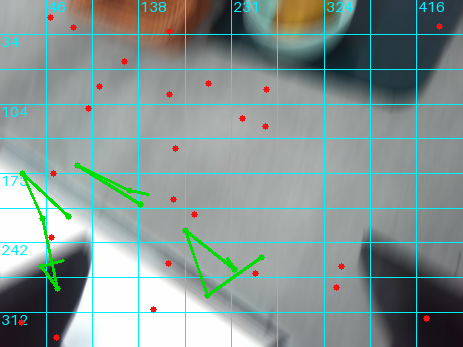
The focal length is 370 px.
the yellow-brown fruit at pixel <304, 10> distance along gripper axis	0.32 m
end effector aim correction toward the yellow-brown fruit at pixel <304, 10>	0.08 m right, 0.08 m up
